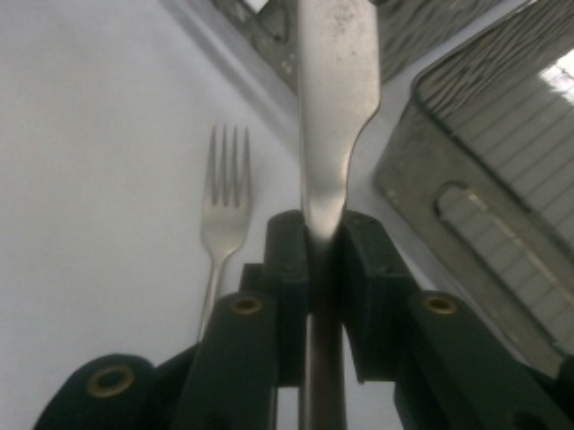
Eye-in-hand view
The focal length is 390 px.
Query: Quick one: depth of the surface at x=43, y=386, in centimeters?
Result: 17.5 cm from the camera.
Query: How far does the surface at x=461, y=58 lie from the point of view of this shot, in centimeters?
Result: Its depth is about 14.9 cm.
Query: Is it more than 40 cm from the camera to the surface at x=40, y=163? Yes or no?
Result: no
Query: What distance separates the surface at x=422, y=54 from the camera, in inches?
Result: Somewhere near 8.9 in.
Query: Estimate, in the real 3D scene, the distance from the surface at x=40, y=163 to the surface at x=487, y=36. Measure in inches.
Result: Estimated: 8.7 in.
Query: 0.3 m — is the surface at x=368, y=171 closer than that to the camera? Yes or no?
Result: yes
